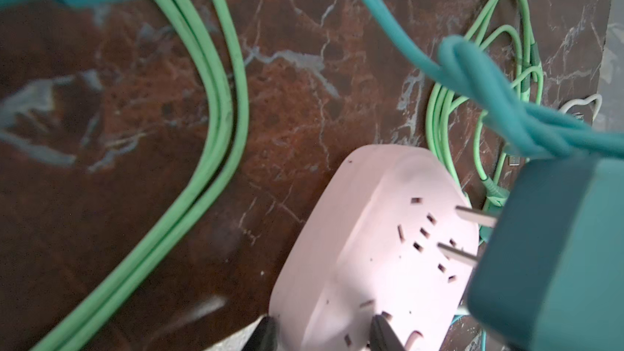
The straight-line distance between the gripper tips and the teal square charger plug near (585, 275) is 8 cm.
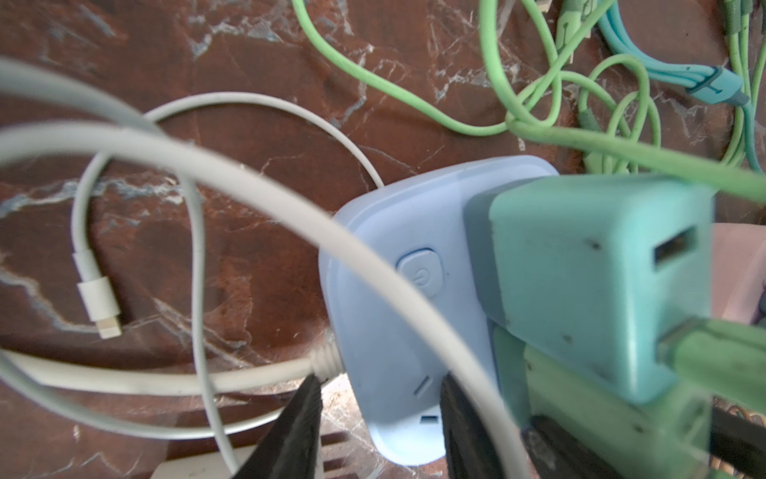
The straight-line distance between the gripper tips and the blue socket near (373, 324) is 3 cm.
